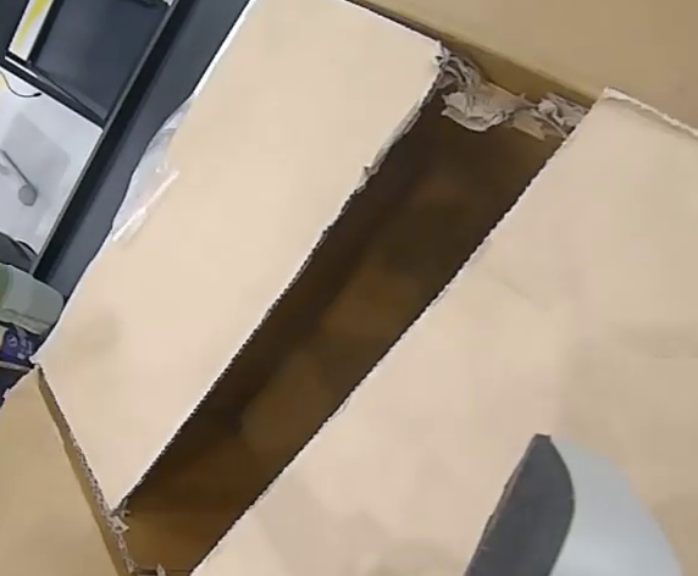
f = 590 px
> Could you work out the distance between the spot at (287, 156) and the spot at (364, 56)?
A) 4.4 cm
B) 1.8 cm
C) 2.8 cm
A
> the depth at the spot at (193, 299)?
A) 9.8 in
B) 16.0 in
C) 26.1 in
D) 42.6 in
A
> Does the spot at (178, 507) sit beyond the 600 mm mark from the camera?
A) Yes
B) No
B
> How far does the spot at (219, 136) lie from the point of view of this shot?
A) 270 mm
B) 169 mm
A
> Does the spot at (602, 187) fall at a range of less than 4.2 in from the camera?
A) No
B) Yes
A
